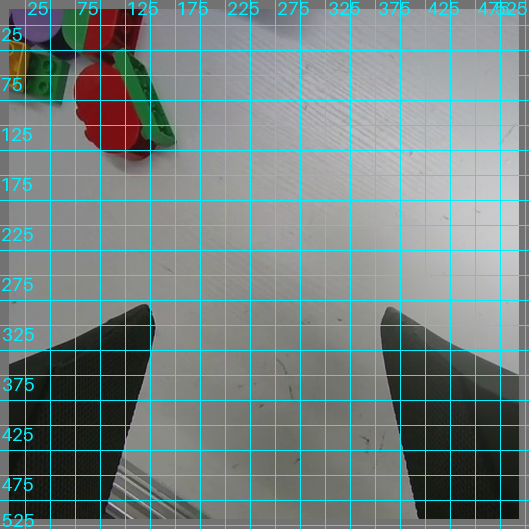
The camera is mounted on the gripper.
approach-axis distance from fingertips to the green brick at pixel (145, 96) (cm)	19
